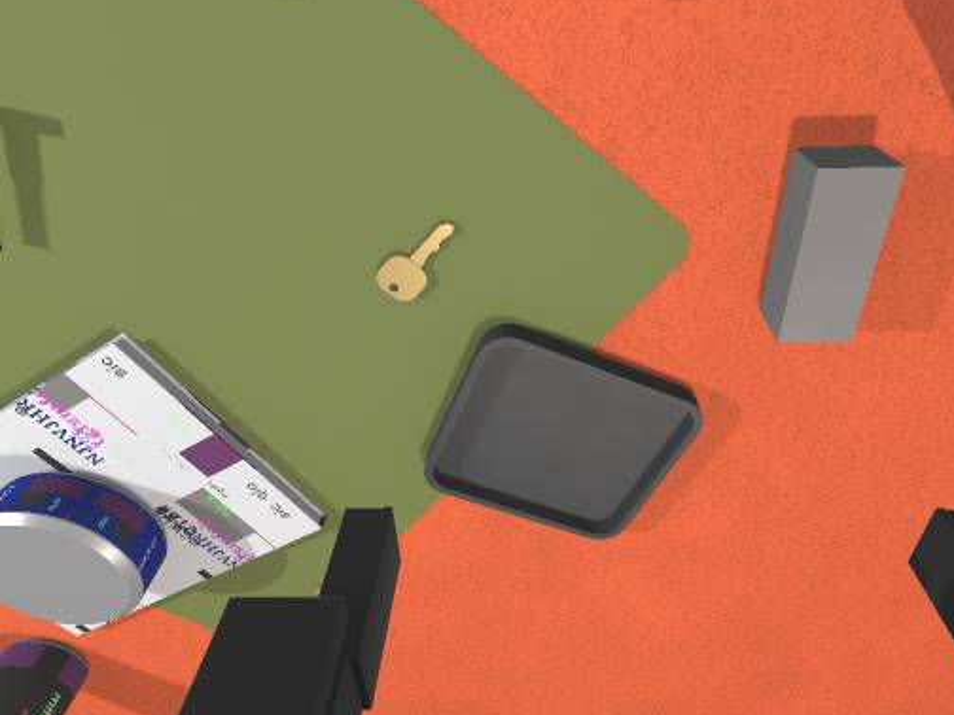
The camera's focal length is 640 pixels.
What's the distance between the gripper's fingertips and the can at [76, 547] in centimeters? Tell me briefly.
=> 30.7 centimeters away.
What's the distance between the gripper's fingertips and the book in centimeters? Tell me briefly.
=> 29.2 centimeters away.
What's the distance between the gripper's fingertips and the tray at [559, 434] in centimeters? Tell me briefly.
=> 19.7 centimeters away.
What's the distance between the gripper's fingertips and the key at [411, 267] in centimeters? Tell me briefly.
=> 17.9 centimeters away.
What's the distance between the gripper's fingertips and the block in centimeters? Tell me briefly.
=> 16.2 centimeters away.
What's the distance between the gripper's fingertips and point [873, 494] in centimeters? Tell me briefly.
=> 27.7 centimeters away.
How much approach distance remains between the fingertips and point [795, 80] in centimeters? Tell me briefly.
=> Point [795, 80]: 16.4 centimeters.
